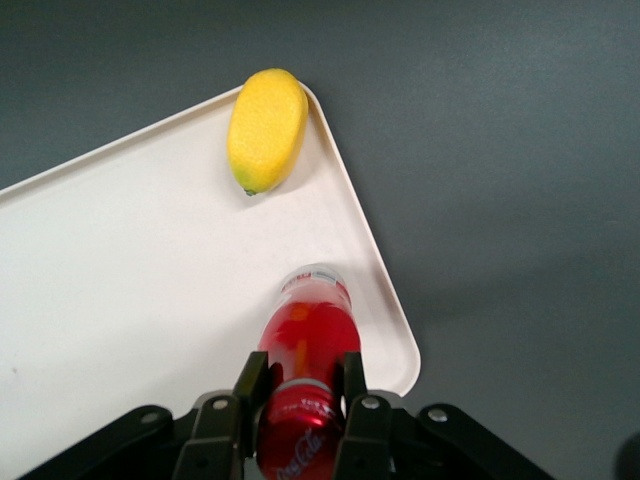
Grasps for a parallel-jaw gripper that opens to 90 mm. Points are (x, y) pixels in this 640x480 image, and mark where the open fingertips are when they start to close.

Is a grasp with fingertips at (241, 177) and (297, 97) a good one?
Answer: No

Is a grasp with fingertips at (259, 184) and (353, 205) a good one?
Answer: No

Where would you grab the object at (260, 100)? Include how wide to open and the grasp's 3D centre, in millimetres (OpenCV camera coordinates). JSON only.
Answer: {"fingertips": [[222, 124], [316, 150]], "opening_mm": 69, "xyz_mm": [-39, -73, 274]}

